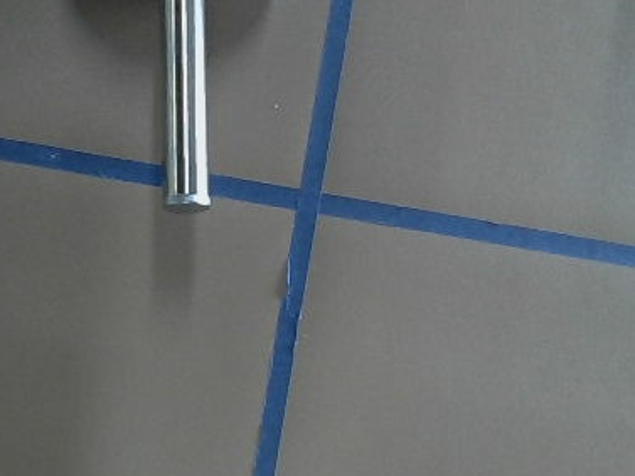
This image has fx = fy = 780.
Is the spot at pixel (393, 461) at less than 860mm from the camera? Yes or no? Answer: yes
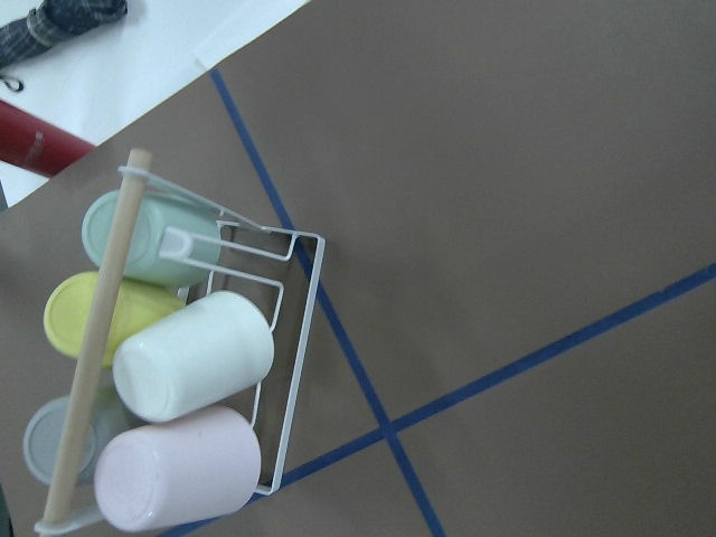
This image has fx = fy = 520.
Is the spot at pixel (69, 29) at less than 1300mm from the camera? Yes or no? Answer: yes
